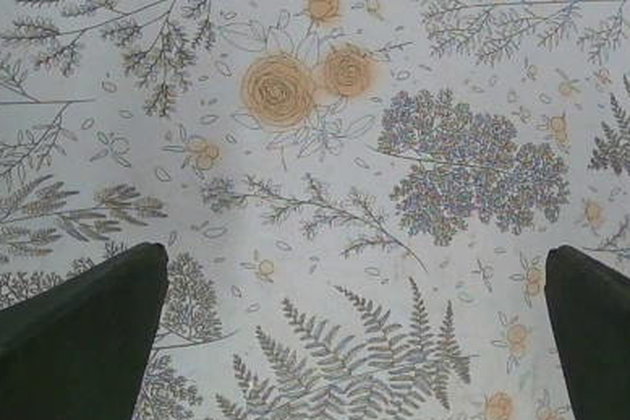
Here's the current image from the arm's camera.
Test item: indicate whether the cloth at x=337, y=39 is located left or right of the gripper.
A) left B) right
A)
What is the remaining forward travel for the fingers to reach the cloth at x=337, y=39?
A) 923 millimeters B) 94 millimeters C) 430 millimeters D) 201 millimeters
D)
